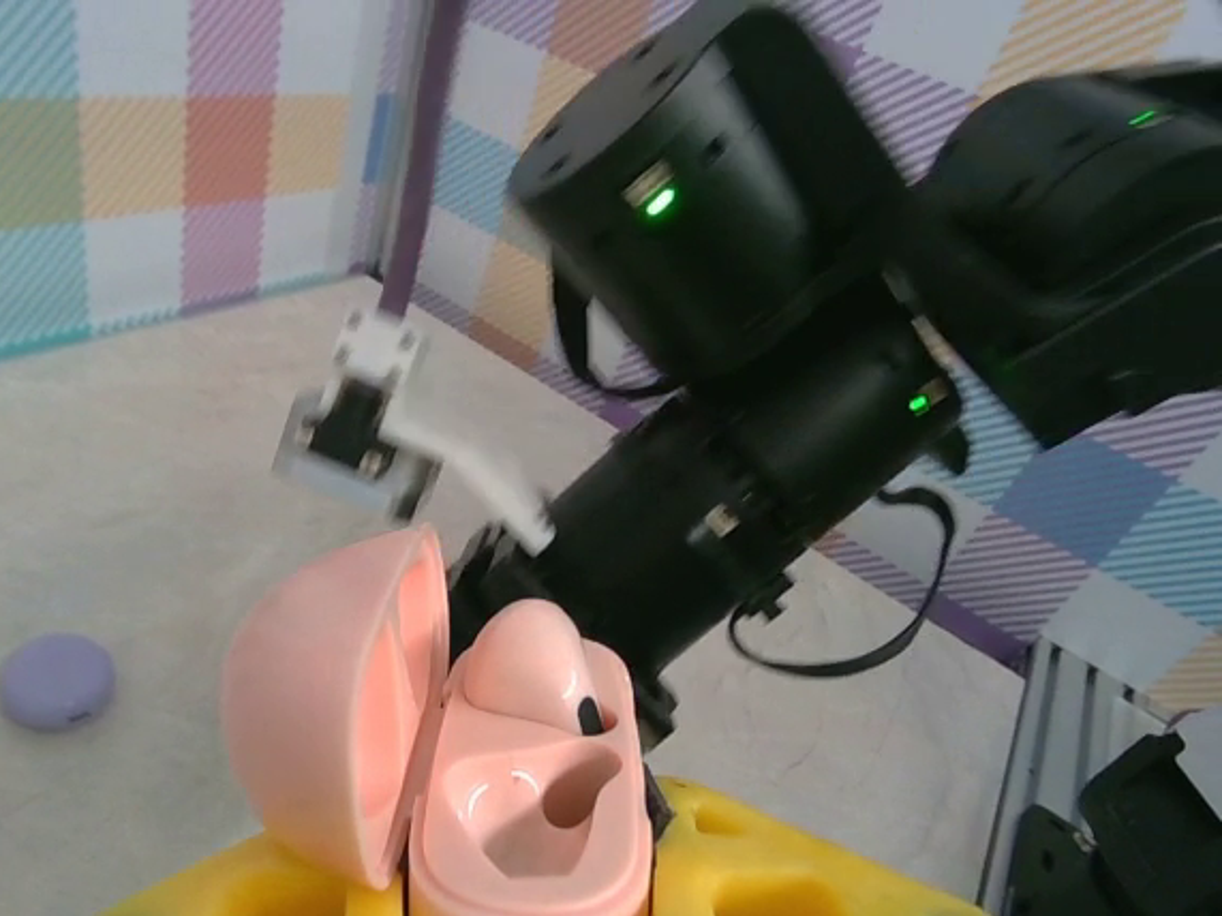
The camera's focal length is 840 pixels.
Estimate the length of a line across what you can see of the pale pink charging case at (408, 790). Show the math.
True span ~ 3.3 cm
Endpoints: (256, 810), (638, 761)
Span in the image = sqrt((638 - 256)**2 + (810 - 761)**2) = 385 px
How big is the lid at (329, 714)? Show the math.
True span ~ 2.8 cm
Endpoints: (310, 861), (351, 547)
Span in the image = sqrt((351 - 310)**2 + (861 - 547)**2) = 317 px
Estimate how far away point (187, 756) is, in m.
0.40
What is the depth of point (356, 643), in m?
0.07
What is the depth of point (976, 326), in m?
0.18
